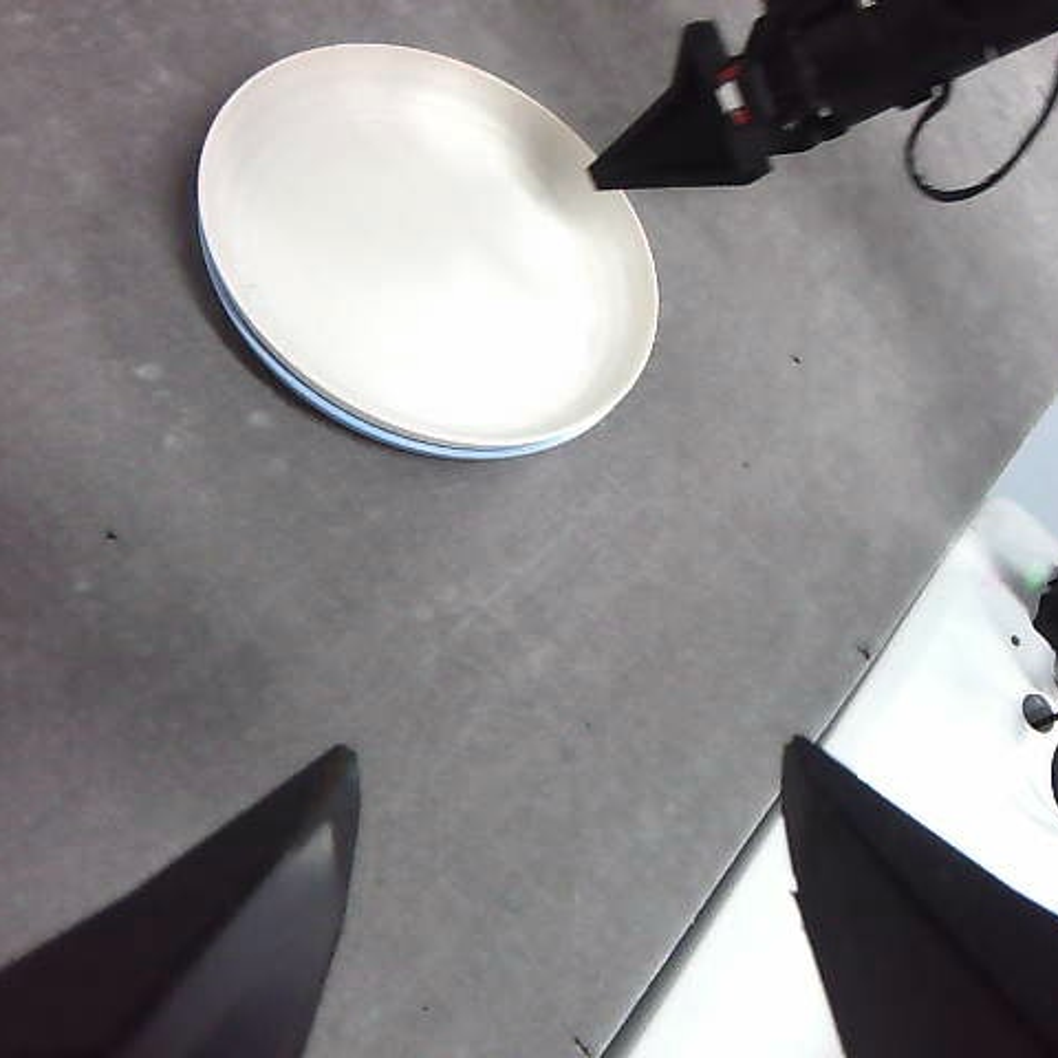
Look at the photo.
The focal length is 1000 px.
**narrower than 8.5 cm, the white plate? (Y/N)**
N.

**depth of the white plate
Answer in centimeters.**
45.9 cm.

